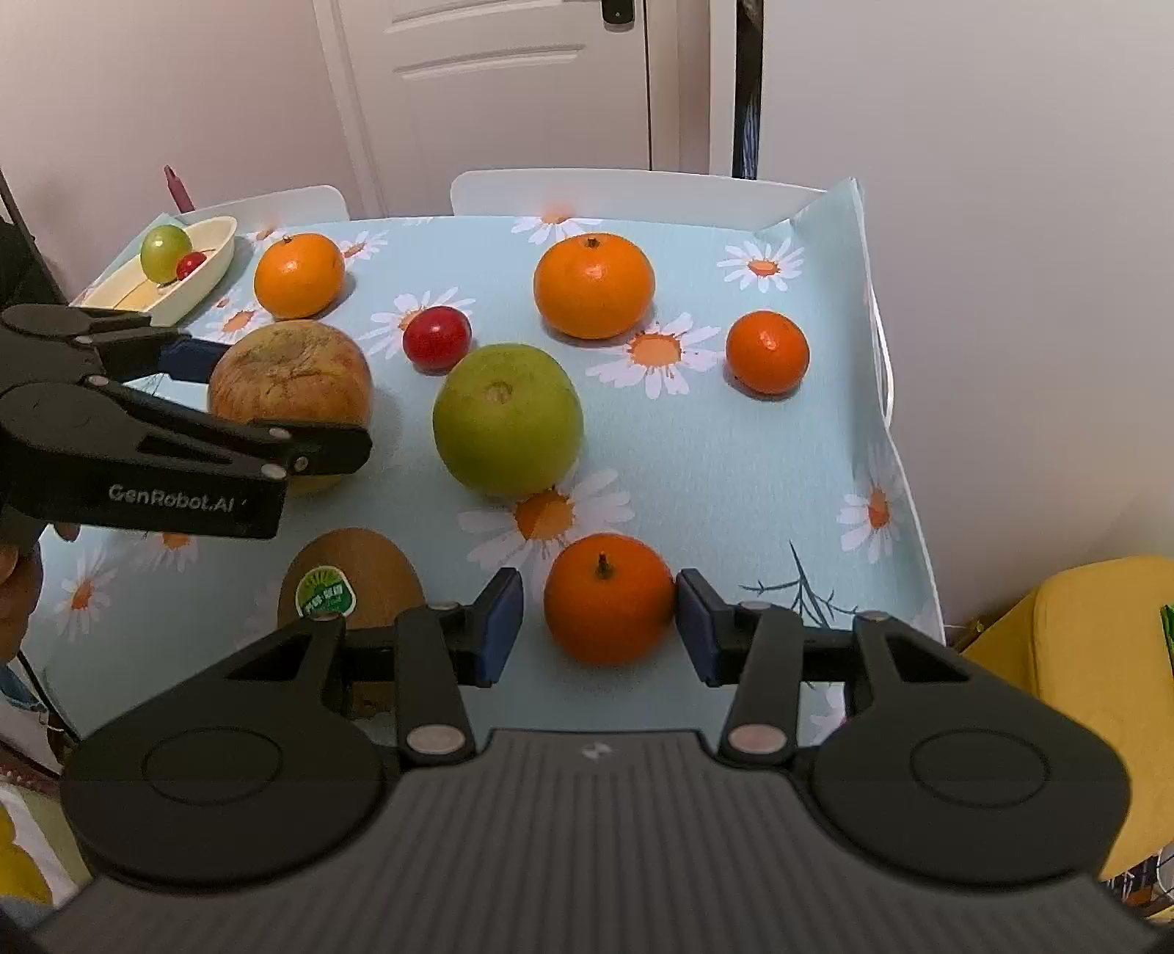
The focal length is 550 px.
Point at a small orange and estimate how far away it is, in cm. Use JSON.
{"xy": [607, 599], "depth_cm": 12.7}
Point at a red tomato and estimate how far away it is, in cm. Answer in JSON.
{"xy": [437, 338], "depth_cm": 24.0}
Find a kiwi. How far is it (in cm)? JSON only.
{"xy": [353, 580], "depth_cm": 14.1}
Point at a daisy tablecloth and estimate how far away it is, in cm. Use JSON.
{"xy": [734, 456], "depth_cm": 20.9}
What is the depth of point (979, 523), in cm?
57.4
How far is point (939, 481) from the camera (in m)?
0.54
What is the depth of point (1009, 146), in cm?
26.7
